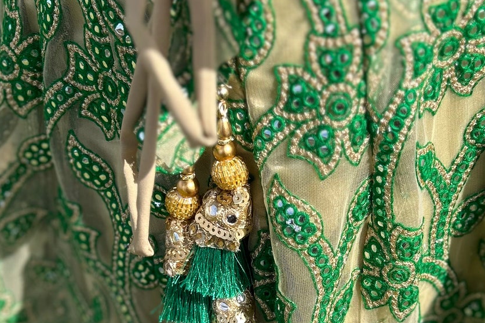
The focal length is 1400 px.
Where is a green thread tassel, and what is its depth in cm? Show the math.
Position in the image: (217, 273)
Endpoints: (188, 271), (248, 275)
Apparent size = √((248 − 188)² + (275 − 271)²) = 60 px
True size ≈ 3.5 cm
Depth = focal length × true size ÷ apparent size = 1400 × 3.5 ÷ 60 = 81.7 cm
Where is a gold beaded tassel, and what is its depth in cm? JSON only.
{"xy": [225, 259], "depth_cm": 81.4}
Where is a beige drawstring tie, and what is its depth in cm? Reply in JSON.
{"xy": [157, 44], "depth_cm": 74.2}
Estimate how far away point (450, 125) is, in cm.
81.3
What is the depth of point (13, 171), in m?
0.919
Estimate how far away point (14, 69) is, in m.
0.863
